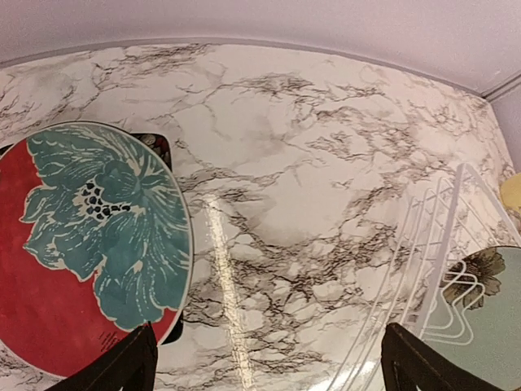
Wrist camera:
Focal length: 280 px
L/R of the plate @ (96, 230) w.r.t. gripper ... Left
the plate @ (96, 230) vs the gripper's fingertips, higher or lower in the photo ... Higher
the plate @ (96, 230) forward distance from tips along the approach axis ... 0.11 m
